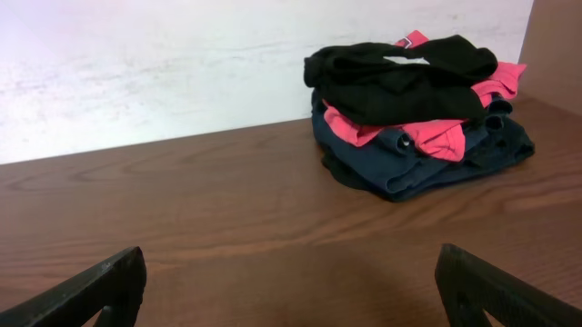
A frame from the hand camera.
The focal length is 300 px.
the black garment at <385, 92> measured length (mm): 215
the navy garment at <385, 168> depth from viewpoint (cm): 34.6
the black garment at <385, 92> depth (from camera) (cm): 34.0
